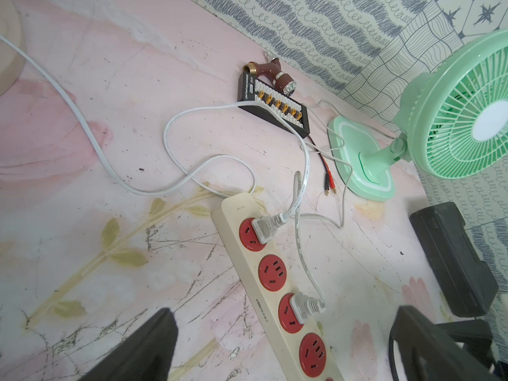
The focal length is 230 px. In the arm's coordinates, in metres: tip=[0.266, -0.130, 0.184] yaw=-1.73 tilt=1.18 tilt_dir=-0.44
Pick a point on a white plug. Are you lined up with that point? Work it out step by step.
White plug: pixel (267, 225)
Going straight down, the gripper lands at: (180, 345)
Error right in the image ≈ 0.048 m
Error up in the image ≈ 0.102 m
Image right, in the arm's axes = (cos(yaw), sin(yaw)) = (cos(-1.73), sin(-1.73)) = (-0.159, -0.987)
Image up, in the arm's axes = (-sin(yaw), cos(yaw)) = (0.987, -0.159)
Move = error right · image right + error up · image up = 0.048 · (-0.159, -0.987) + 0.102 · (0.987, -0.159) = (0.093, -0.064) m
New position = tip + move = (0.266, -0.130) + (0.093, -0.064) = (0.359, -0.194) m
Distance to move = √(0.093² + (-0.064)²) = 0.113 m
Lined up (within 0.02 m)? 0.113 ≥ 0.02, so no
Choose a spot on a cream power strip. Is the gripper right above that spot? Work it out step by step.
Cream power strip: pixel (305, 359)
Going straight down, the gripper lands at: (180, 345)
Error right in the image ≈ 0.121 m
Error up in the image ≈ -0.009 m
Image right, in the arm's axes = (cos(yaw), sin(yaw)) = (cos(-1.73), sin(-1.73)) = (-0.159, -0.987)
Image up, in the arm's axes = (-sin(yaw), cos(yaw)) = (0.987, -0.159)
Move = error right · image right + error up · image up = 0.121 · (-0.159, -0.987) + (-0.009) · (0.987, -0.159) = (-0.028, -0.118) m
New position = tip + move = (0.266, -0.130) + (-0.028, -0.118) = (0.238, -0.248) m
Distance to move = √((-0.028)² + (-0.118)²) = 0.121 m
Lined up (within 0.02 m)? 0.121 ≥ 0.02, so no
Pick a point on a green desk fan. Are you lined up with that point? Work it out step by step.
Green desk fan: pixel (473, 107)
Going straight down, the gripper lands at: (180, 345)
Error right in the image ≈ 0.279 m
Error up in the image ≈ 0.272 m
Image right, in the arm's axes = (cos(yaw), sin(yaw)) = (cos(-1.73), sin(-1.73)) = (-0.159, -0.987)
Image up, in the arm's axes = (-sin(yaw), cos(yaw)) = (0.987, -0.159)
Move = error right · image right + error up · image up = 0.279 · (-0.159, -0.987) + 0.272 · (0.987, -0.159) = (0.224, -0.319) m
New position = tip + move = (0.266, -0.130) + (0.224, -0.319) = (0.490, -0.449) m
Distance to move = √(0.224² + (-0.319)²) = 0.390 m
Lined up (within 0.02 m)? 0.390 ≥ 0.02, so no
